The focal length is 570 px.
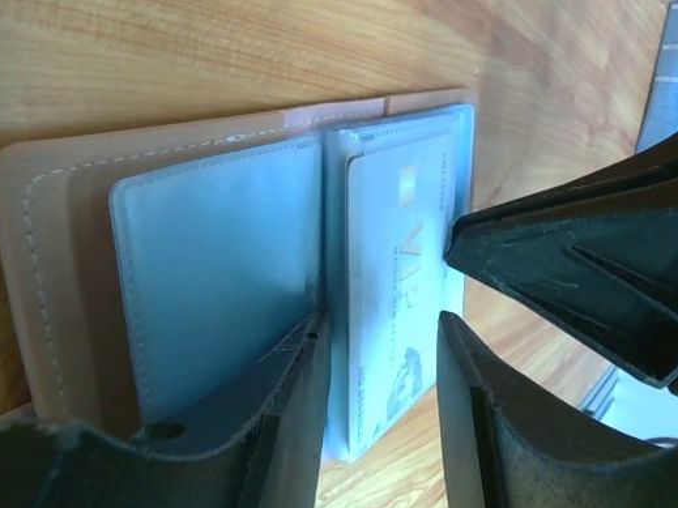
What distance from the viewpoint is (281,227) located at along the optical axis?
126mm

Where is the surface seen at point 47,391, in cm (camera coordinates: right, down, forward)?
(-4.6, 2.2, 9.3)

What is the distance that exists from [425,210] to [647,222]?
2.49 inches

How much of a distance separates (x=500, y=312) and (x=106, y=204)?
22.8cm

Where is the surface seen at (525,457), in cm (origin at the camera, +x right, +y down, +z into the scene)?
(2.0, 2.2, 5.9)

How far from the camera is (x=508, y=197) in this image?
0.26 meters

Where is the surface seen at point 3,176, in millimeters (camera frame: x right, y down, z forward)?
(-47, -11, 82)

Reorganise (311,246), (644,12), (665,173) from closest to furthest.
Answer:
(311,246) → (665,173) → (644,12)

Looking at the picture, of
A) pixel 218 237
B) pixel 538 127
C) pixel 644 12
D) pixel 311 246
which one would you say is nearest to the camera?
pixel 218 237

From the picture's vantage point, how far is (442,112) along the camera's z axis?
168 millimetres

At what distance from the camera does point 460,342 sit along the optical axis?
11.6 centimetres

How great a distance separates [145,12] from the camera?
0.322ft

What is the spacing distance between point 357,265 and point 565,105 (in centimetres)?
21.3

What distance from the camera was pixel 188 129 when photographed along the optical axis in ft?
0.35

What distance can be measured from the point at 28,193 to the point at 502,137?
194 millimetres

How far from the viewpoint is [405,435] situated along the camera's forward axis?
0.722 feet

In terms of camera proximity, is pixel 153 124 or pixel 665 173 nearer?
pixel 153 124

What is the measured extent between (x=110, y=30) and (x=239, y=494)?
3.02 inches

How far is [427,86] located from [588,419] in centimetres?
12.7

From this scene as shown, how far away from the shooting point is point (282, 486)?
7.5cm

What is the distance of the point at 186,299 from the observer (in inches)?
4.19

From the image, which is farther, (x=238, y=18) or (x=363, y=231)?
(x=363, y=231)

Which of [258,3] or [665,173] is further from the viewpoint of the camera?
[665,173]
